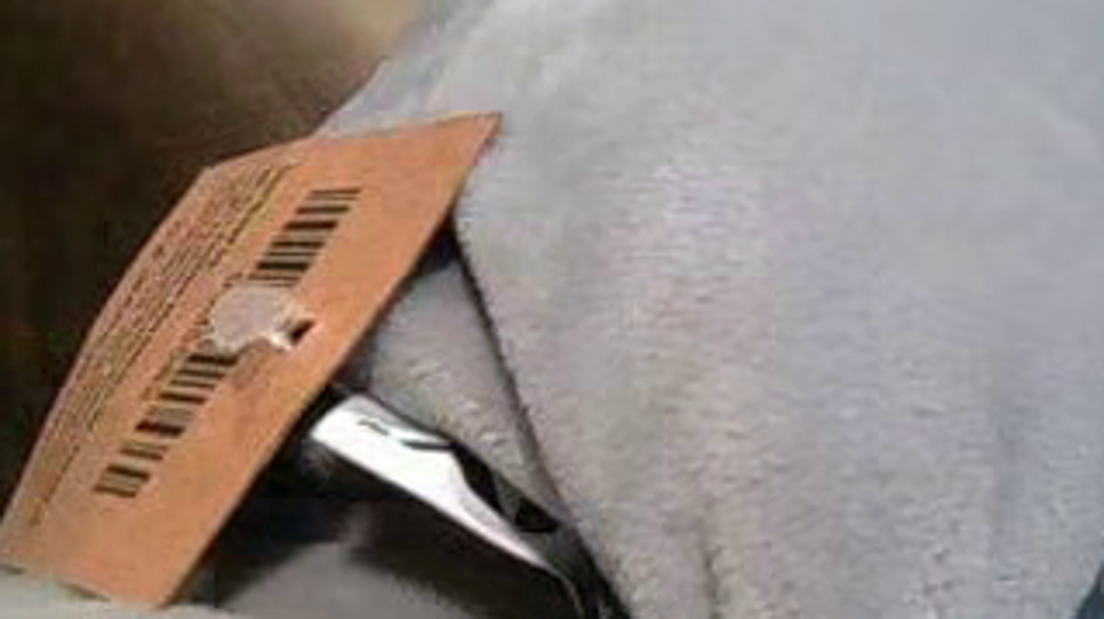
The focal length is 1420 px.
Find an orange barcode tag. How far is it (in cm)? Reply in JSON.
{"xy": [240, 354], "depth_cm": 12.2}
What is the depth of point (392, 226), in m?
0.12
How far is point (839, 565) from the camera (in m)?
0.07
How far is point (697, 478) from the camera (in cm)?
7.6
